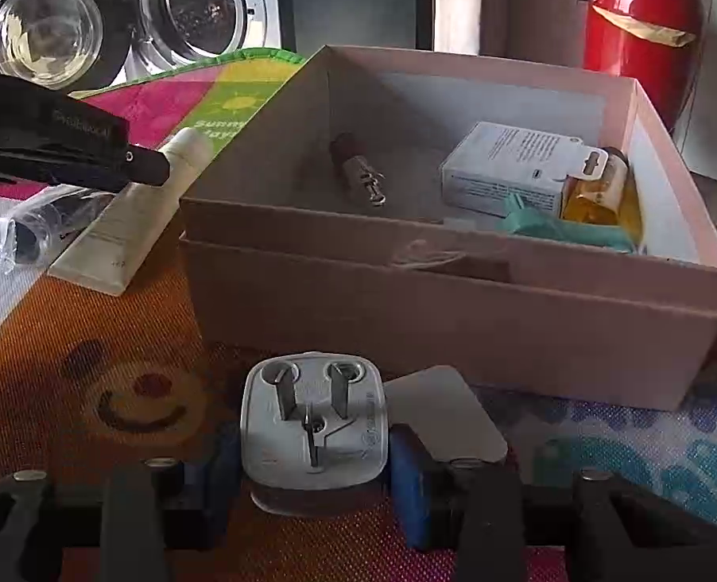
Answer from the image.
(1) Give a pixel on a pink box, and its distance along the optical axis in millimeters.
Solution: column 455, row 316, 204 millimeters
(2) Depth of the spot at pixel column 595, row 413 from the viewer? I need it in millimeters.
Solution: 214 millimeters
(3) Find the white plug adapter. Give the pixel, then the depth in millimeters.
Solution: column 314, row 432, 127 millimeters
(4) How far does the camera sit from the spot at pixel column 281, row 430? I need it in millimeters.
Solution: 128 millimeters
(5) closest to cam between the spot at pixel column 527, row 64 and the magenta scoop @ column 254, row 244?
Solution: no magenta scoop visible
